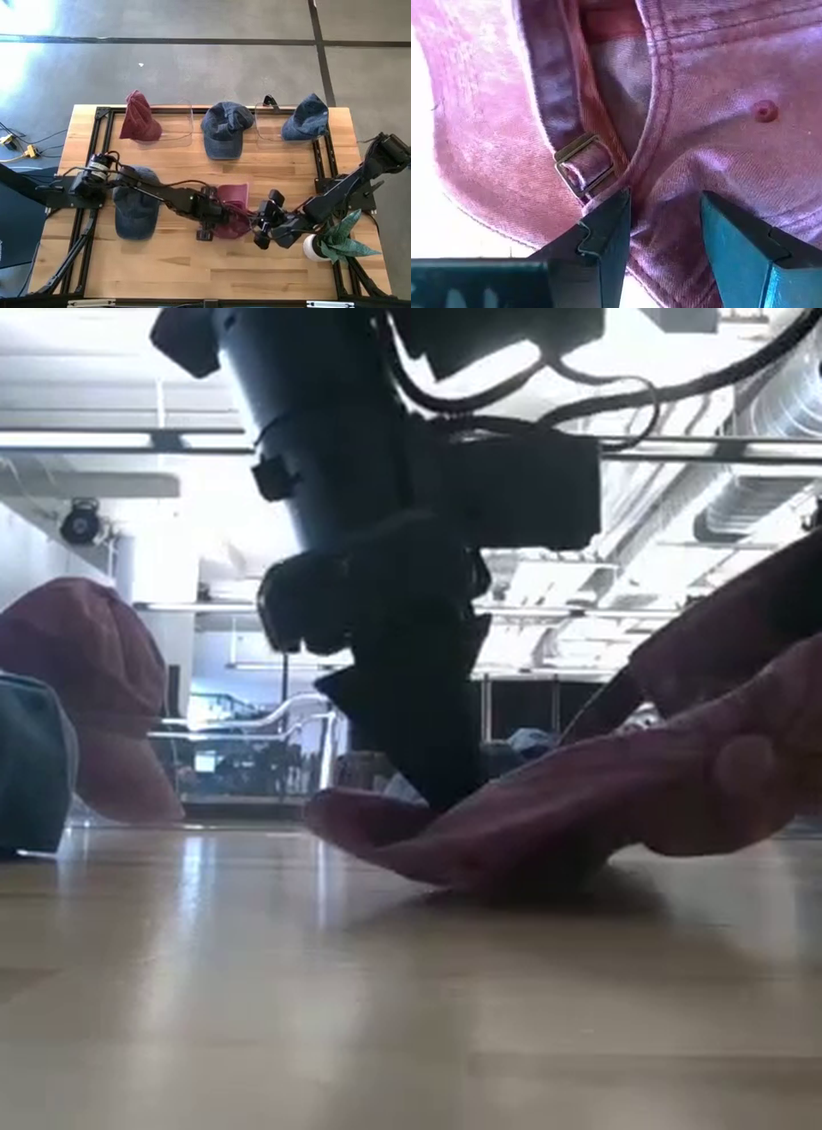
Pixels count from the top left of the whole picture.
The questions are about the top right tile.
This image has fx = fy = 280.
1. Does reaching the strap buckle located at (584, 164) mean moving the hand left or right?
left
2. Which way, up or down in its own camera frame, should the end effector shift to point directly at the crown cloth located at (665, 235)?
down
